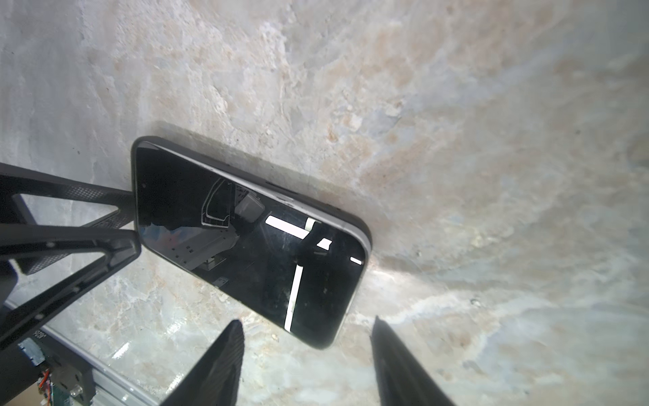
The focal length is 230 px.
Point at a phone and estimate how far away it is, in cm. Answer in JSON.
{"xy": [273, 246], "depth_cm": 12.3}
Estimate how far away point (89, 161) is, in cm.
17.1
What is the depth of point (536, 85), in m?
0.081
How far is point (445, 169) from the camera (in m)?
0.097
